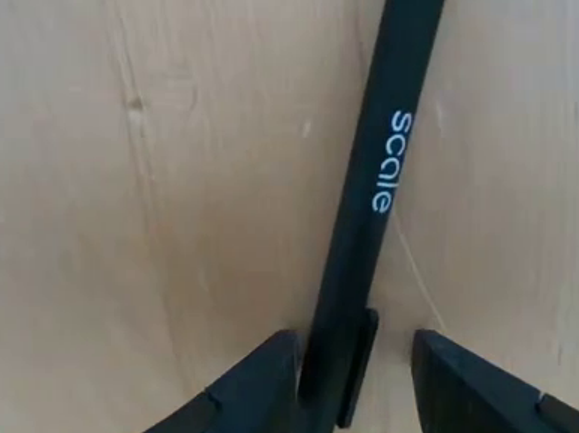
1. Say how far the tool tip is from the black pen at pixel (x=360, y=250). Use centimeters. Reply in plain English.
The gap from the gripper tips to the black pen at pixel (x=360, y=250) is around 2.9 cm.
